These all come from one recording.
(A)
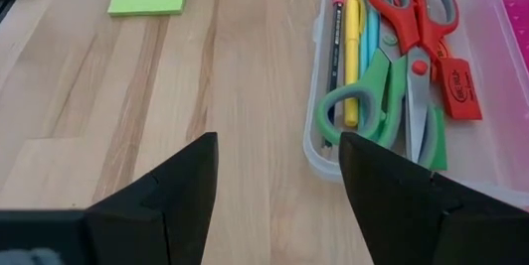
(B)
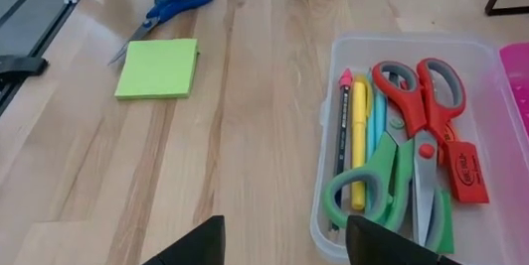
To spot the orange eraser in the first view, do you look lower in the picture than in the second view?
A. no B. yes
A
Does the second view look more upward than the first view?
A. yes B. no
A
